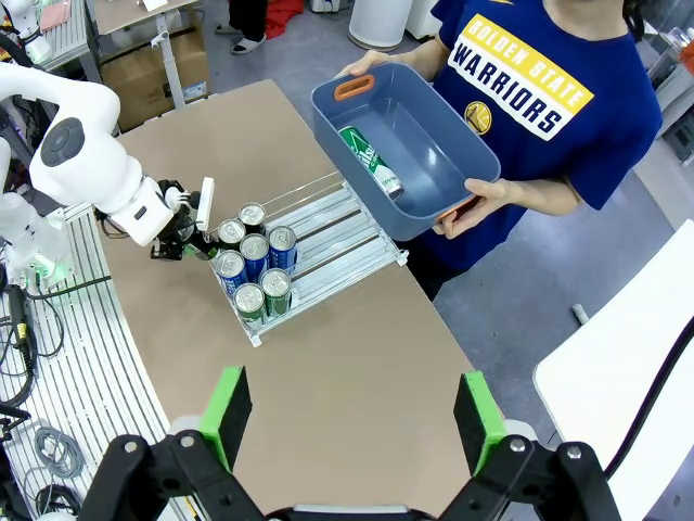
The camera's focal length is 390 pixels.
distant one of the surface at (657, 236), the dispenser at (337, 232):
The surface at (657, 236)
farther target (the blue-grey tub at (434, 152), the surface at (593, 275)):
The surface at (593, 275)
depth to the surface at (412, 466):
27.2 inches
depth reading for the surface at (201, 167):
35.2 inches
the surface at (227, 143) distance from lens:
36.7 inches
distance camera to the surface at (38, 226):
29.8 inches
